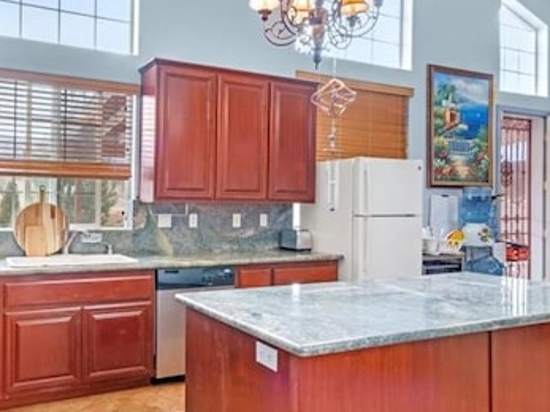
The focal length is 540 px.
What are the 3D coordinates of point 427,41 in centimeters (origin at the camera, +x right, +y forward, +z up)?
(156, 593, 173)

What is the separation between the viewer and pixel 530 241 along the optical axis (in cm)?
716

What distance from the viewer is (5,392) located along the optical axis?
3.07m

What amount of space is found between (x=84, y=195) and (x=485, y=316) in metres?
2.92

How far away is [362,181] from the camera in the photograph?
174 inches

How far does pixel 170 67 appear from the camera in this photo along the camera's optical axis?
3920 millimetres

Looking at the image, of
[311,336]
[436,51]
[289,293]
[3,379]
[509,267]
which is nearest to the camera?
[311,336]

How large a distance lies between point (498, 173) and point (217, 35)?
3712 mm

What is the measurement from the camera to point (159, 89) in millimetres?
3881

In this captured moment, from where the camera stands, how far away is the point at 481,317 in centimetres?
212

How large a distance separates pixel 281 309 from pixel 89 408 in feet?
5.90

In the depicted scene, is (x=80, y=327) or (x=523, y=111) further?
(x=523, y=111)

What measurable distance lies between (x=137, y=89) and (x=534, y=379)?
3182 millimetres

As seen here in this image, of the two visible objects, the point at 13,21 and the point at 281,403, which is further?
the point at 13,21

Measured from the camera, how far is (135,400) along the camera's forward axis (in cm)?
339

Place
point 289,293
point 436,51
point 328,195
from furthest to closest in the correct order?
point 436,51 > point 328,195 > point 289,293

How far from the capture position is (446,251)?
553 cm

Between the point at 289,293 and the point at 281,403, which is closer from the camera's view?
the point at 281,403

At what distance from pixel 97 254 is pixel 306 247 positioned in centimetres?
178

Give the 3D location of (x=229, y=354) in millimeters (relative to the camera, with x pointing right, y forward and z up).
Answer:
(-176, 1998, -546)

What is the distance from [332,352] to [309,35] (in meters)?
1.87

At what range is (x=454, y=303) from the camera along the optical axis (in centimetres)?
237

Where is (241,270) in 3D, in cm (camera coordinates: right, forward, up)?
(-26, 397, -47)
